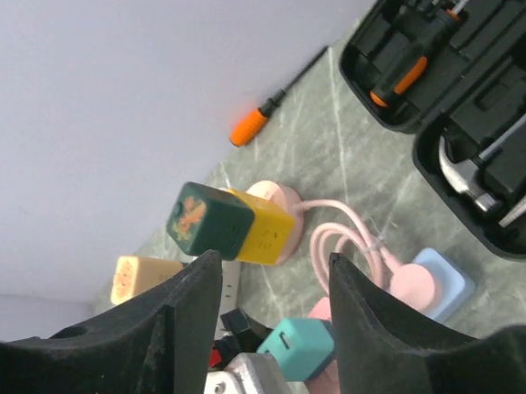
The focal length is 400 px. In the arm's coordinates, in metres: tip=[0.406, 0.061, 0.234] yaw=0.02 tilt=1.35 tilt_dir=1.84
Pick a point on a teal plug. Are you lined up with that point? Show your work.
Teal plug: pixel (299, 344)
Spot straight below the gripper: (509, 308)
Error right in the image ≈ -0.088 m
Error up in the image ≈ -0.025 m
Image right, in the arm's axes = (cos(yaw), sin(yaw)) = (cos(0.02), sin(0.02)) = (1.000, 0.020)
Image up, in the arm's axes = (-sin(yaw), cos(yaw)) = (-0.020, 1.000)
Move = error right × image right + error up × image up = -0.088 × (1.000, 0.020) + (-0.025) × (-0.020, 1.000) = (-0.087, -0.027) m
Target = tip + move = (0.406, 0.061) + (-0.087, -0.027) = (0.319, 0.034) m
Distance to move = √((-0.087)² + (-0.027)²) = 0.091 m
Lined up (within 0.02 m)? 0.091 ≥ 0.02, so no
